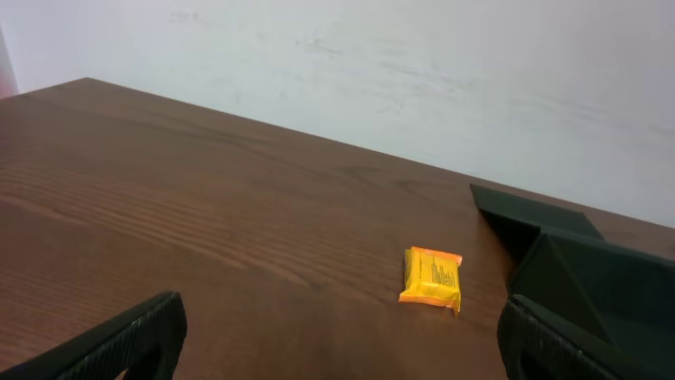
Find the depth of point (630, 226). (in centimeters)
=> Approximately 58.7 cm.
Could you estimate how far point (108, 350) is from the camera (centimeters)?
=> Roughly 6.6 cm.
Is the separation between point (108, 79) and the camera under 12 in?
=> no
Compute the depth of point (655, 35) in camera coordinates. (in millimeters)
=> About 506 mm from the camera.
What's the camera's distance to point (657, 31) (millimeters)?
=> Roughly 504 mm from the viewpoint.
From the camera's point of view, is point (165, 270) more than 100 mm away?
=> yes
